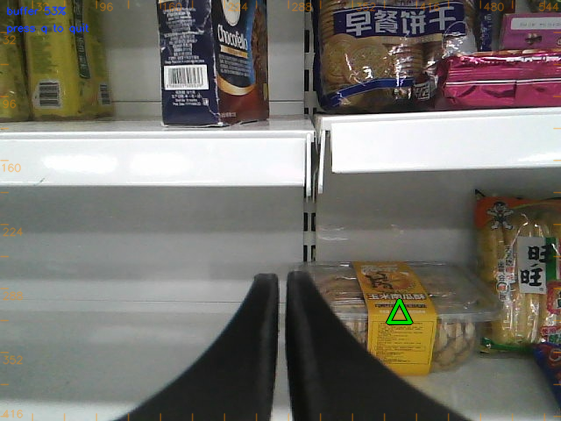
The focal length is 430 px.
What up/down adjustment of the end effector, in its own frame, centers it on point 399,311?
Down: 8.3 inches.

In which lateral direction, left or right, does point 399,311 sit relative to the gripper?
Right.

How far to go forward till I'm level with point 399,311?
11.2 inches.

